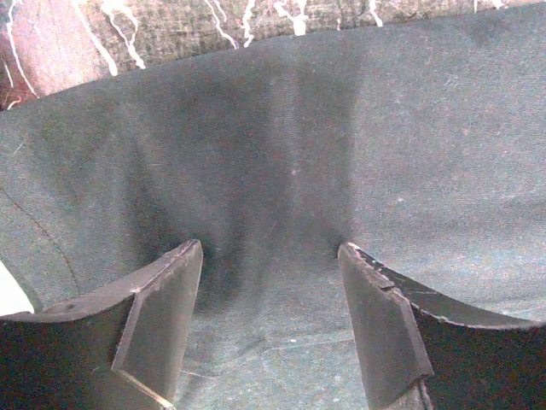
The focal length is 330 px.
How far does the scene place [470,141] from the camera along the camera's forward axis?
0.465 ft

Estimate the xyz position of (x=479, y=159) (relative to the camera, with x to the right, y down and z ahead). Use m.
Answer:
(0.090, -0.021, 0.145)

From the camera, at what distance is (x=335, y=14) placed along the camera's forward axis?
12.3 cm

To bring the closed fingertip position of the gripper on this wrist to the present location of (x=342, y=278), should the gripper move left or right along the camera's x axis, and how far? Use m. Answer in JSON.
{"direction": "right", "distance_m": 0.035}

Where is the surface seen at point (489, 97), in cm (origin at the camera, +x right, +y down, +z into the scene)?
(8.9, -4.6, 13.6)

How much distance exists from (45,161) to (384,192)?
0.474 feet

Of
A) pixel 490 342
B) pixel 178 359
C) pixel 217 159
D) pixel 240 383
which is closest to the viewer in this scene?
pixel 490 342

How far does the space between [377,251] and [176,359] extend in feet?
0.32

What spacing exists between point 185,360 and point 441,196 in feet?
0.50

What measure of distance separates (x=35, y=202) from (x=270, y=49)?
4.66 inches

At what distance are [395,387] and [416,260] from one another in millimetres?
87

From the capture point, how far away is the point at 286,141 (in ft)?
0.45

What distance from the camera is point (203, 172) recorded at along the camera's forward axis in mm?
141

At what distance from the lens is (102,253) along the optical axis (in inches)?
5.96

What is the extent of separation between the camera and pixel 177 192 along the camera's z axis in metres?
0.14

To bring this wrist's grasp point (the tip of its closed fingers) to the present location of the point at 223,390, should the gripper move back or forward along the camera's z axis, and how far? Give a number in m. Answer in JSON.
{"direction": "forward", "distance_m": 0.035}

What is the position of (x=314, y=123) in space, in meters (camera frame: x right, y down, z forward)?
(0.016, -0.035, 0.136)

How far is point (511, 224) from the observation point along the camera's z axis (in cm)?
15.6

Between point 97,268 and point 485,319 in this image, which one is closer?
point 485,319

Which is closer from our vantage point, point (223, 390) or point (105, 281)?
point (105, 281)

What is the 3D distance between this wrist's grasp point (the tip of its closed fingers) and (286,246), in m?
0.009

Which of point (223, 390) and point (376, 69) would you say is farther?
point (223, 390)

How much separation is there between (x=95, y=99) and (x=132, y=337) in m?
0.10

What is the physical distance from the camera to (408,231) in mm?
155

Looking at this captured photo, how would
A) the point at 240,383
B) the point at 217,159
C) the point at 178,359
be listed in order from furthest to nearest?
the point at 240,383
the point at 217,159
the point at 178,359

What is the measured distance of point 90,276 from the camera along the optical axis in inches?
6.12

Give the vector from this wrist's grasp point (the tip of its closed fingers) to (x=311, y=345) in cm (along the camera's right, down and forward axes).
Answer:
(2.2, 5.4, 2.7)
